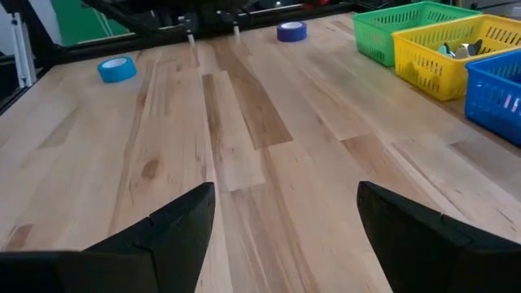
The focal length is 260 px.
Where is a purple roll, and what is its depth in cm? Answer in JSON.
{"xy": [291, 30], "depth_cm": 52.9}
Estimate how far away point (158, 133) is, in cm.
32.6
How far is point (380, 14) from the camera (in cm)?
44.6
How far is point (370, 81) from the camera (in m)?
0.37
